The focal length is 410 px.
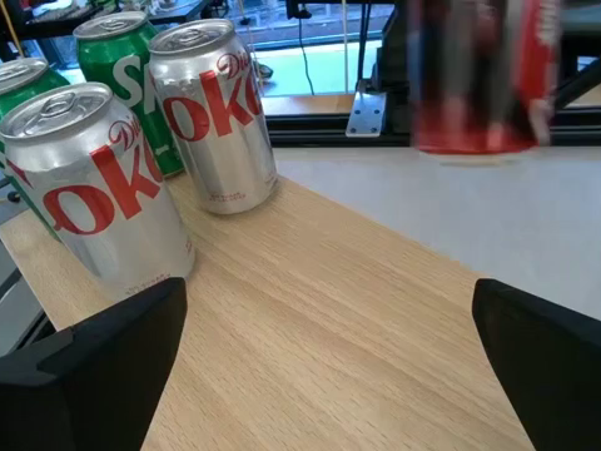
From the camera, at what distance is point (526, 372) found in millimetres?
86

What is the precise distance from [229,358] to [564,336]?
170 mm

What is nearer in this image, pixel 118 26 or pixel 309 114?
pixel 118 26

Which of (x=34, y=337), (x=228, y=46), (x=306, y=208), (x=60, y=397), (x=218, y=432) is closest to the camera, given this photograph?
(x=60, y=397)

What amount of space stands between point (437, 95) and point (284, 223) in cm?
13.0

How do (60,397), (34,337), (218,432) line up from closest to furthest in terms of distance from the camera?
1. (60,397)
2. (218,432)
3. (34,337)

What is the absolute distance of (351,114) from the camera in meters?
0.644

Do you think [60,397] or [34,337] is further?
[34,337]

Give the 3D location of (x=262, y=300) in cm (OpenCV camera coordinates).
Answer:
(-2.3, 4.4, 23.8)

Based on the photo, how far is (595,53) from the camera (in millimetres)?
675

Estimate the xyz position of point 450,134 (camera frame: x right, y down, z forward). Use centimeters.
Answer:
(7.3, -4.5, 20.3)

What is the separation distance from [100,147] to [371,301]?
0.520 feet

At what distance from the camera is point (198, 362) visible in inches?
8.39

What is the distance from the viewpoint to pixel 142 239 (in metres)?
0.213

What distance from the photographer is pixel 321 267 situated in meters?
0.252

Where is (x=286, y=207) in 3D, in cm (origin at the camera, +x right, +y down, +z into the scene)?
(-1.1, -1.3, 29.9)

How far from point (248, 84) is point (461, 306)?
0.177 m

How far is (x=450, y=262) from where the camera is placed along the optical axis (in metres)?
0.242

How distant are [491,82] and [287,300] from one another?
152mm

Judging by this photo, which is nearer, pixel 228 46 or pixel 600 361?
pixel 600 361

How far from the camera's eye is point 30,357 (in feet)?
0.208

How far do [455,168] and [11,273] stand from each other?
1.890 metres

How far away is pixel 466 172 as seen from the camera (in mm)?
530
